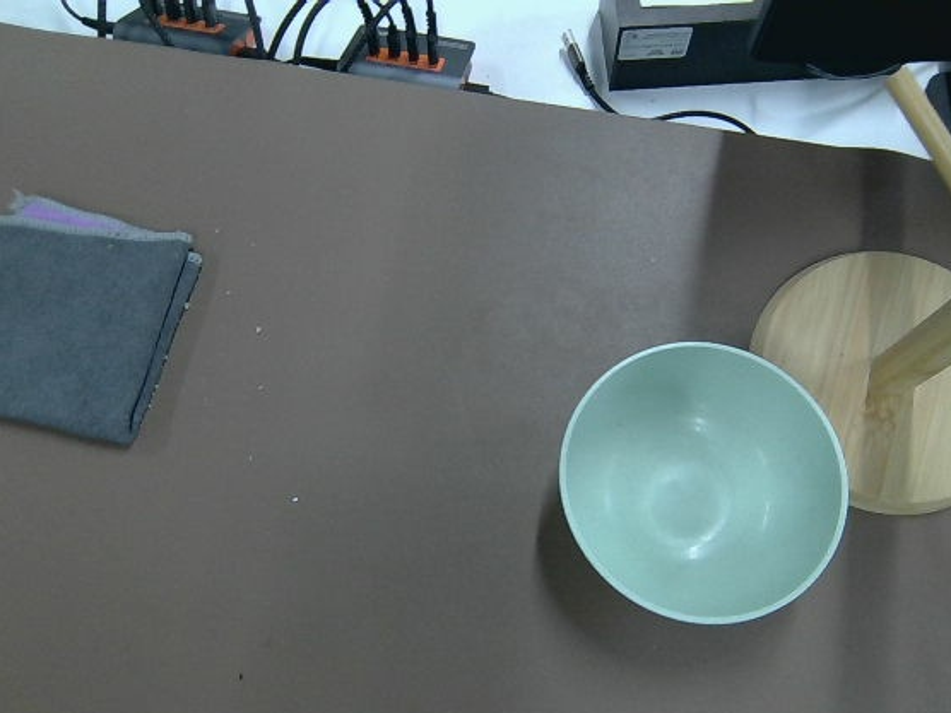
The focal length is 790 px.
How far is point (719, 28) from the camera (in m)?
0.565
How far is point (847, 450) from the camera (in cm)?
42.1
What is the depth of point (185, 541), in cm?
41.8
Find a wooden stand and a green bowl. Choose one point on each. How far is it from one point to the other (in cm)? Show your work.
Wooden stand: at (902, 349), depth ≈ 39.2 cm
Green bowl: at (705, 471), depth ≈ 41.6 cm
Difference across the image ≈ 11.1 cm
Depth difference = 41.6 - 39.2 = 2.4 cm
Total distance = √(difference across the image² + depth difference²) = √(11.1² + 2.4²) = 11.4 cm
